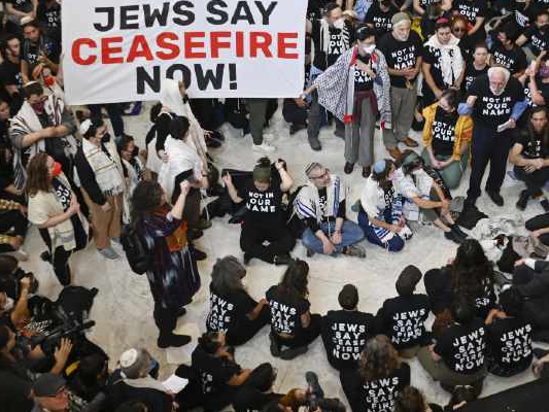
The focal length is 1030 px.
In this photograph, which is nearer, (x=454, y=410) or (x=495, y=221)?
(x=454, y=410)

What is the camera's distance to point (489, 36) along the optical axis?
1215cm

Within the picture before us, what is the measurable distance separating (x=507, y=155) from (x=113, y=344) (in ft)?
14.5

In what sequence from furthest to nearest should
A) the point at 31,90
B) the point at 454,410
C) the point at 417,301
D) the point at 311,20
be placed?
the point at 311,20 > the point at 31,90 > the point at 417,301 > the point at 454,410

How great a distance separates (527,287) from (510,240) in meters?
1.11

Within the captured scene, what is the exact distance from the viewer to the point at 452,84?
37.1 feet

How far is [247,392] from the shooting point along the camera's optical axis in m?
7.35

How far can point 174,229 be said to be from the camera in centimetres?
887

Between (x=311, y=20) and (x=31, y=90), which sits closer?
(x=31, y=90)

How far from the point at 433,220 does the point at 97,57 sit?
3923mm

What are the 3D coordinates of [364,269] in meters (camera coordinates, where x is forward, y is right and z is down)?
(10.14, 0.89, 0.63)

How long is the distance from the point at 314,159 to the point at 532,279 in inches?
142

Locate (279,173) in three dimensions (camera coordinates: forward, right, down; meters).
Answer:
(9.76, 0.06, -0.30)

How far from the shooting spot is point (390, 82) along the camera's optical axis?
1154 cm

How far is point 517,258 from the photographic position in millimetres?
9661

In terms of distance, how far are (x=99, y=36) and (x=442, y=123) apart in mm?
3716

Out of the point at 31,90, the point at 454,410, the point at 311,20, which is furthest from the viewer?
the point at 311,20

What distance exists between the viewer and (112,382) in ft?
24.5

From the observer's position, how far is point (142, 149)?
1103 cm

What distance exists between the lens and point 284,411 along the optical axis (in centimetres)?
660

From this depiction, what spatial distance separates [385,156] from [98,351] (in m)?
4.70

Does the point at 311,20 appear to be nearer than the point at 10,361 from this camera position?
No

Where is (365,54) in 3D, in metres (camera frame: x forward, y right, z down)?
(10.77, 0.96, -1.59)
